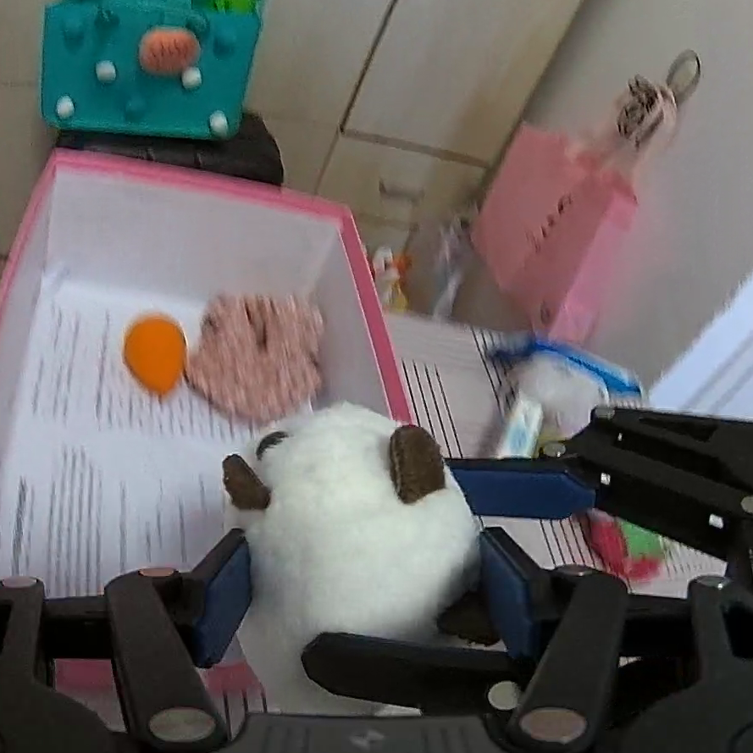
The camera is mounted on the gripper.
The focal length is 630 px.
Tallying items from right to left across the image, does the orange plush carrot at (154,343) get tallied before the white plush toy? No
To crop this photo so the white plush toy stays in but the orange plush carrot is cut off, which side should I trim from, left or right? Left
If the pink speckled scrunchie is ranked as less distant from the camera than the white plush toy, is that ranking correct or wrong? Wrong
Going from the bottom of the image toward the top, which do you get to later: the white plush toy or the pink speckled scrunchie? The pink speckled scrunchie
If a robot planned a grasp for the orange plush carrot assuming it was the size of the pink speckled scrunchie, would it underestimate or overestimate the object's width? Overestimate
